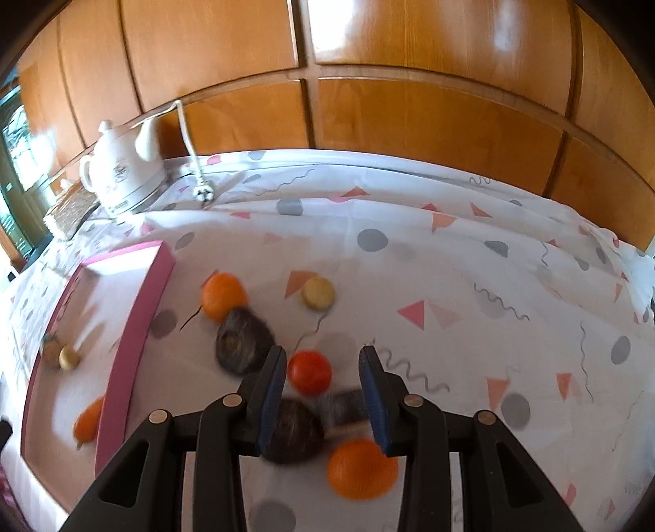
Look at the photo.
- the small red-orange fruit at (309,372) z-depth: 0.150 m.
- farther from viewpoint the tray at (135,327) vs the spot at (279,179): The spot at (279,179).
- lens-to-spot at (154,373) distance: 0.169 m.
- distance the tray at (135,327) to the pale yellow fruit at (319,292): 0.165 m.
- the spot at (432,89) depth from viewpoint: 0.230 m.
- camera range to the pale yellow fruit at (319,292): 0.196 m.
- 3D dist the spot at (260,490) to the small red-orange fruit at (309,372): 0.089 m.
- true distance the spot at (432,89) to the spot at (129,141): 0.482 m.
